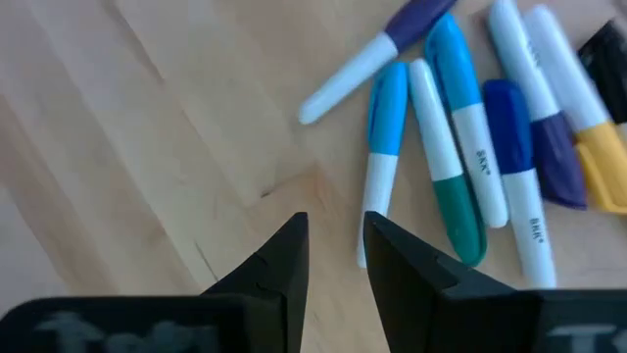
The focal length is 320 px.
- How far are the fingers' ends from the light blue marker near (380, 147) (m)?
= 0.043
